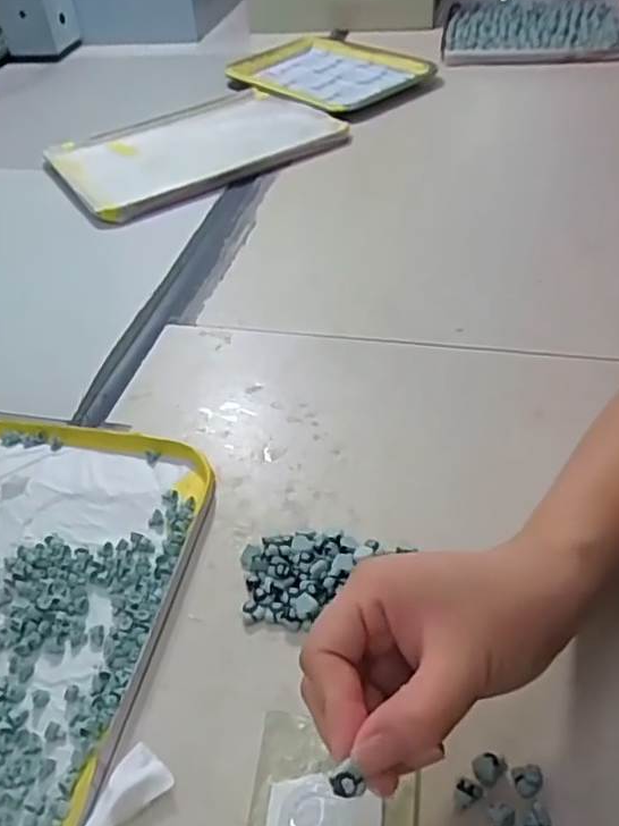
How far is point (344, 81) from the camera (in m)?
0.91
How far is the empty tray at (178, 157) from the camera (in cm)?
79.9
